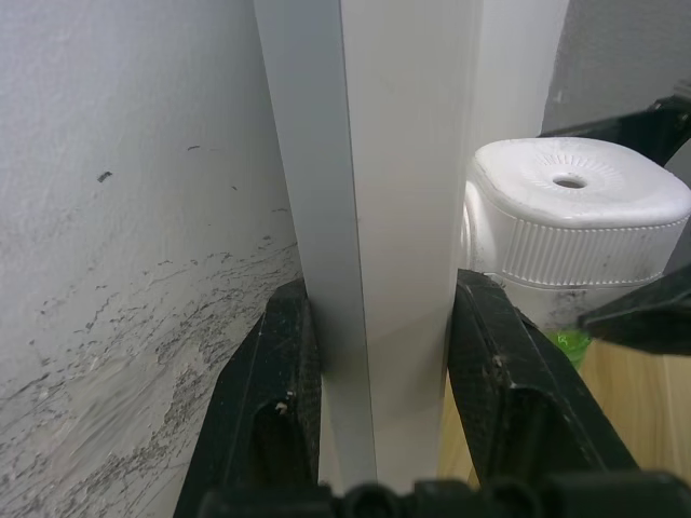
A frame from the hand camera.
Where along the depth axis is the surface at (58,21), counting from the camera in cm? Seen from the camera, the surface at (58,21) lies at a depth of 7.8 cm.
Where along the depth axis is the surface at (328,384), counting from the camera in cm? Seen from the camera, the surface at (328,384) lies at a depth of 9.4 cm.
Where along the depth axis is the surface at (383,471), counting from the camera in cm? Seen from the camera, the surface at (383,471) lies at a depth of 10.7 cm.
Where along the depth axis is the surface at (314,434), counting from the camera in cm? Seen from the camera, the surface at (314,434) lies at a depth of 7.2 cm.
